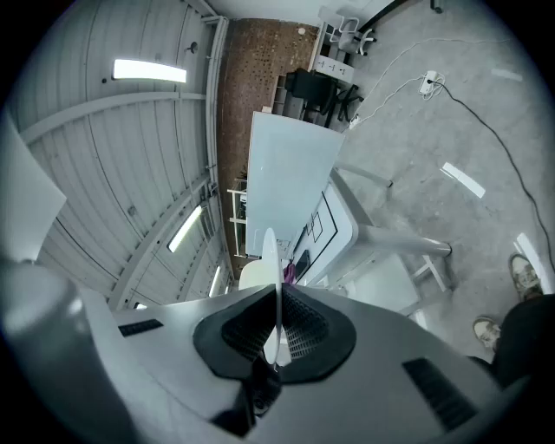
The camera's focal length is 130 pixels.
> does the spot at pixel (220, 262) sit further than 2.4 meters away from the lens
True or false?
true
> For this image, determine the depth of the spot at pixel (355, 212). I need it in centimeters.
46.2 centimeters
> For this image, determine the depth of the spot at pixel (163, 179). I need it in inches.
71.8 inches
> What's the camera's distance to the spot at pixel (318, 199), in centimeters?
43.5 centimeters
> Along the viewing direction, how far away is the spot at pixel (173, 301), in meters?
2.339 meters
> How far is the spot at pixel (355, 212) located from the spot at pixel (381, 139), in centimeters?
118.3 centimeters
